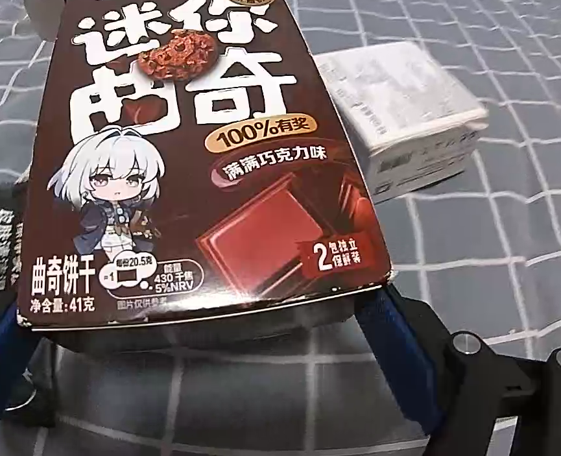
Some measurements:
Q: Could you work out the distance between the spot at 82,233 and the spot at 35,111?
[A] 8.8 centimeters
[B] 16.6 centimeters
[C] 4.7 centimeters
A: B
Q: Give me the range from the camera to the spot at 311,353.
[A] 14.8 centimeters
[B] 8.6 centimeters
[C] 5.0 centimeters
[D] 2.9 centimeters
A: A
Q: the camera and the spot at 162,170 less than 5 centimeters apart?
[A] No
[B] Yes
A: A
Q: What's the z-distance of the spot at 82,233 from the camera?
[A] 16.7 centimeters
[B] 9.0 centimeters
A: B
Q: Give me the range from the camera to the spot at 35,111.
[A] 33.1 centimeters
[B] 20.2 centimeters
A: B
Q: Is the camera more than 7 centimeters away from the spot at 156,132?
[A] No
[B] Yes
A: B
